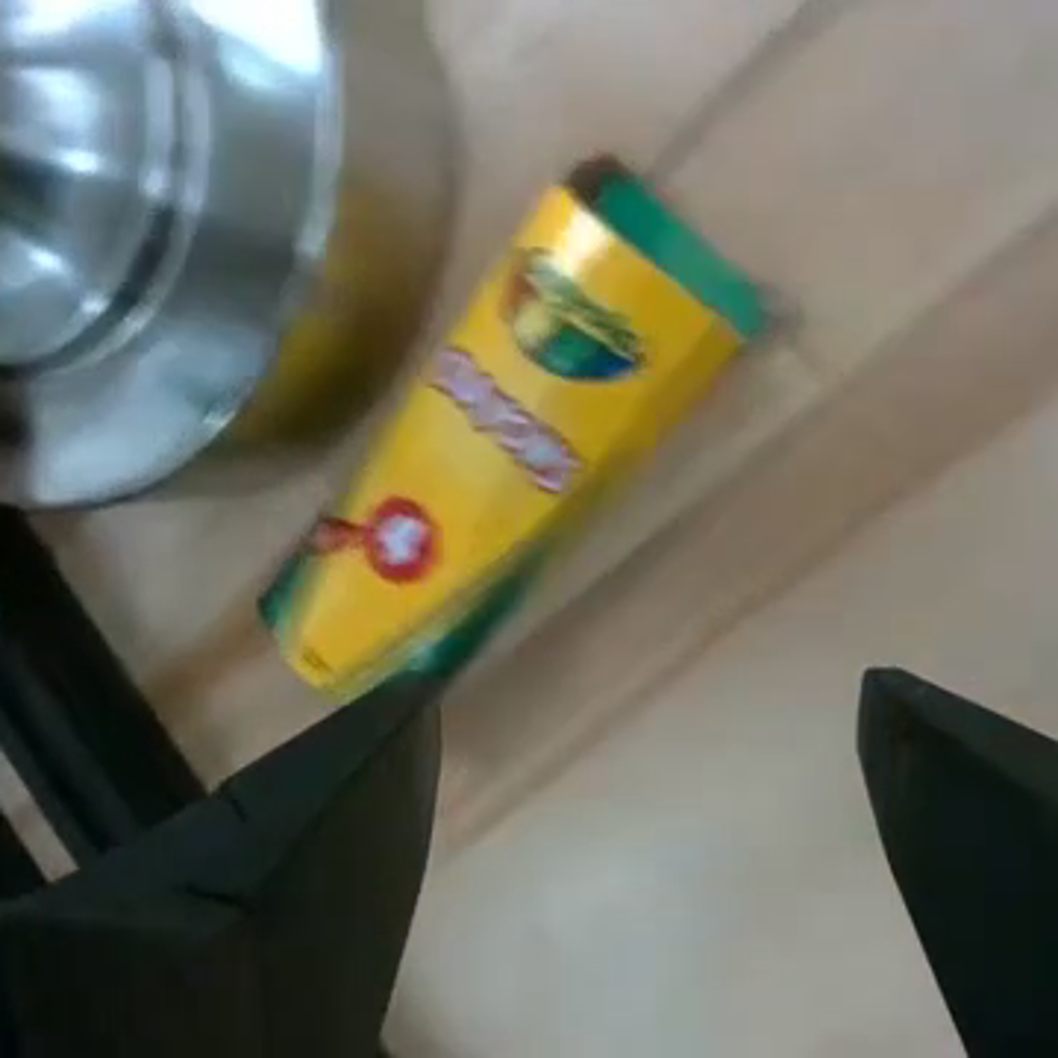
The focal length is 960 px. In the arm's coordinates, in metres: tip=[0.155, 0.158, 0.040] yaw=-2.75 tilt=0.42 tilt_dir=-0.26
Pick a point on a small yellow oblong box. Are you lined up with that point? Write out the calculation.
Small yellow oblong box: pixel (501, 427)
Where the gripper would land: (742, 617)
Offset right in the picture ≈ -0.036 m
Offset up in the picture ≈ 0.032 m
Picture right, in the arm's axes = (cos(yaw), sin(yaw)) = (cos(-2.75), sin(-2.75)) = (-0.924, -0.382)
Picture up, in the arm's axes = (-sin(yaw), cos(yaw)) = (0.382, -0.924)
Move = offset right × picture right + offset up × picture up = -0.036 × (-0.924, -0.382) + 0.032 × (0.382, -0.924) = (0.045, -0.016) m
Goal = tip + move = (0.155, 0.158) + (0.045, -0.016) = (0.200, 0.142) m
Distance to move = √(0.045² + (-0.016)²) = 0.048 m
Lined up (within 0.02 m)? 0.048 ≥ 0.02, so no
